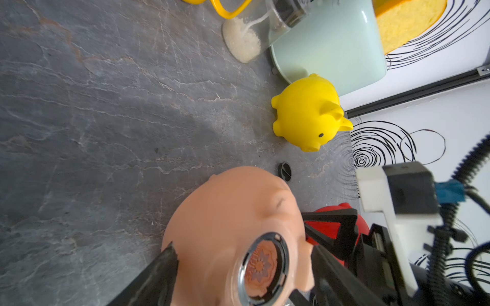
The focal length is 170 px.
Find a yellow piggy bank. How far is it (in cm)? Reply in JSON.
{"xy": [310, 120], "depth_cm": 26.2}
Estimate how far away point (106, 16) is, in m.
0.15
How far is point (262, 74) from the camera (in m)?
0.32
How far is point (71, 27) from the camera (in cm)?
13.3
